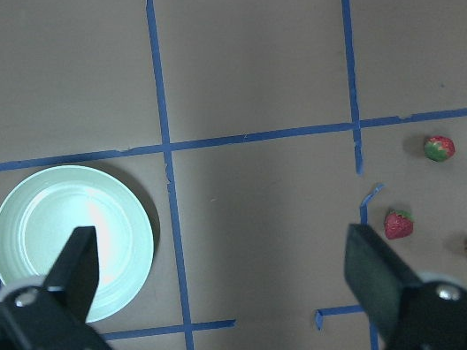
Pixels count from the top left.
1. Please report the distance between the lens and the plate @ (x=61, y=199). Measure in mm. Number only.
520
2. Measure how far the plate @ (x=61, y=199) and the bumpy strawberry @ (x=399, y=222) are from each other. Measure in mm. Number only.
416
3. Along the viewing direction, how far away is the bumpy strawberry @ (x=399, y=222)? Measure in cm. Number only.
49.9
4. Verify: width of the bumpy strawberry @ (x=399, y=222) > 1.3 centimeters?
yes
